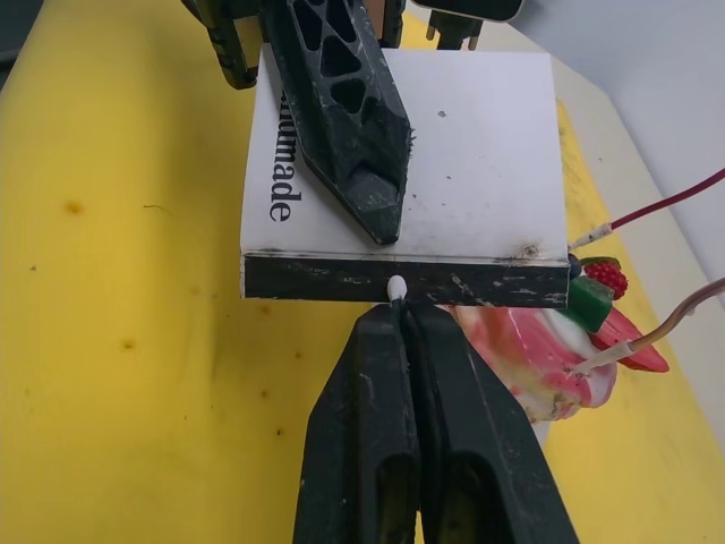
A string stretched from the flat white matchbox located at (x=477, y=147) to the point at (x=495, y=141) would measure 0.2 inches.
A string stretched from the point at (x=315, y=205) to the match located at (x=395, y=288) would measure 1.1 inches.
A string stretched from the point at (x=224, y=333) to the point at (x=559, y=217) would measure 5.3 inches.
